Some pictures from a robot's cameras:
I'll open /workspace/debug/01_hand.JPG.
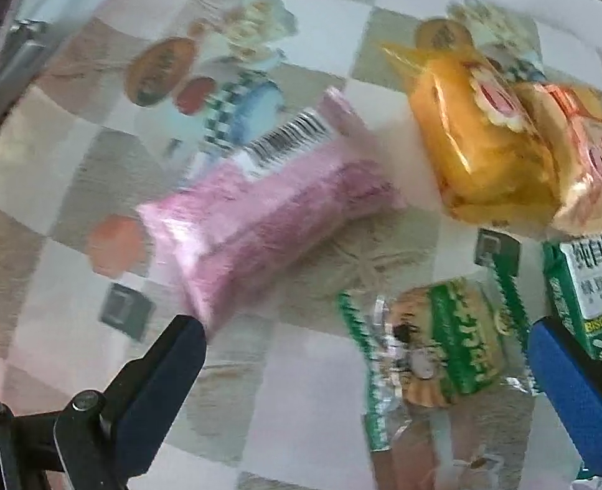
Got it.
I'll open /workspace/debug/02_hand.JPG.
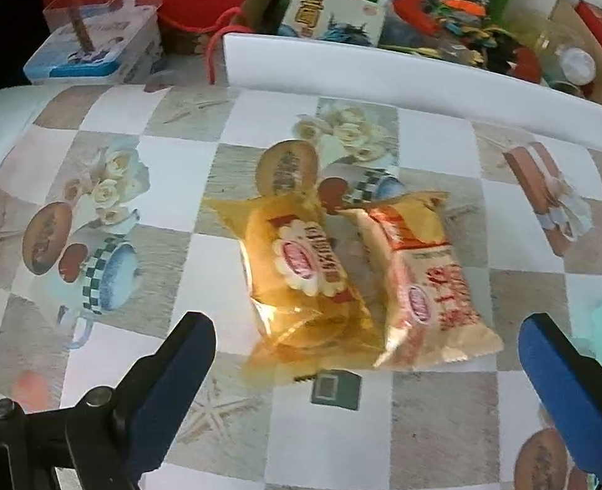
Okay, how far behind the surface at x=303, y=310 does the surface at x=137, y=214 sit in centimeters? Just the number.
6.4
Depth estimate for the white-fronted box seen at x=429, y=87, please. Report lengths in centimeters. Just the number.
27.1
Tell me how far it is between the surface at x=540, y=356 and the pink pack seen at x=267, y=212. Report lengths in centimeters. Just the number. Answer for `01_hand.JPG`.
10.0
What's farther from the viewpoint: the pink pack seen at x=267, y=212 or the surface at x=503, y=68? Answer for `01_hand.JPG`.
surface at x=503, y=68
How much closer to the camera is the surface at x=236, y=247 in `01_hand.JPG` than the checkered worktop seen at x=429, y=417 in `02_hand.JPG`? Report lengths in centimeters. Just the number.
4.7
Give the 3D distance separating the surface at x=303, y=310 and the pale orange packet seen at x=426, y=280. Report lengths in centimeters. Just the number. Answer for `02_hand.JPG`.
5.9
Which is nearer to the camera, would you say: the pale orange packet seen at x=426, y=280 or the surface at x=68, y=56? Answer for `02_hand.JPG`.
pale orange packet seen at x=426, y=280
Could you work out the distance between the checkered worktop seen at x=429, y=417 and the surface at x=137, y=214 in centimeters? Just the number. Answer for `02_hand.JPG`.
20.8
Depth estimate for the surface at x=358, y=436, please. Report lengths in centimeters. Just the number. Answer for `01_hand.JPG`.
14.0
